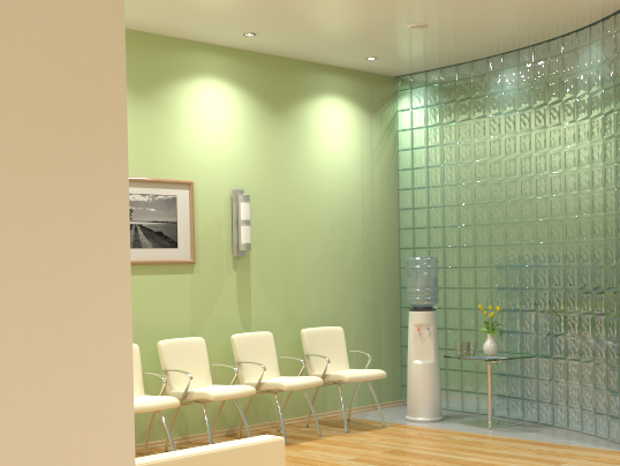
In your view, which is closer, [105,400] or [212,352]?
[105,400]

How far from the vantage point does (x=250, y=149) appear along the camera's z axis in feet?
29.8

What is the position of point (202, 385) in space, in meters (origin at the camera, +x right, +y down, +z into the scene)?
(-0.88, 1.24, 8.27)

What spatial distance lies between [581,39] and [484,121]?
4.57 ft

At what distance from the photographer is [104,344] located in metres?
3.11

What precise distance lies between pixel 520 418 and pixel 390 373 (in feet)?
5.16

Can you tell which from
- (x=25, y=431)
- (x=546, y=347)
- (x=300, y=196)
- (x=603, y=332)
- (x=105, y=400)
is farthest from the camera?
(x=300, y=196)

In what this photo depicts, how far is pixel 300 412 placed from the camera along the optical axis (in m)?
9.38

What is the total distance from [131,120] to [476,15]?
2.82 metres

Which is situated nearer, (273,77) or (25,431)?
(25,431)

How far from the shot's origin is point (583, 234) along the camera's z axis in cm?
845

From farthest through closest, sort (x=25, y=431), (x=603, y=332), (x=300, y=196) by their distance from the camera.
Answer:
(x=300, y=196)
(x=603, y=332)
(x=25, y=431)

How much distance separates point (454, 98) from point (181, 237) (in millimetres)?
3145

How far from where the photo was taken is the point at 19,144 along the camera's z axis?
294 centimetres

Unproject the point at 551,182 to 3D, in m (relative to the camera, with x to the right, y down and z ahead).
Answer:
(2.09, -0.43, 8.87)

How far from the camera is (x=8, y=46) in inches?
115

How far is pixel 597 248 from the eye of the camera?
8255mm

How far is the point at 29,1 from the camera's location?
9.80 ft

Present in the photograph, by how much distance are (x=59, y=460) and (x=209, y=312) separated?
5681mm

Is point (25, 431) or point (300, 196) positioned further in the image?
point (300, 196)

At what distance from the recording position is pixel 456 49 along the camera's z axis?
9.19 meters

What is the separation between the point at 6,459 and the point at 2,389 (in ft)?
0.66

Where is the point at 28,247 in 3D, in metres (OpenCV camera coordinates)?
(-0.81, 0.04, 2.95)
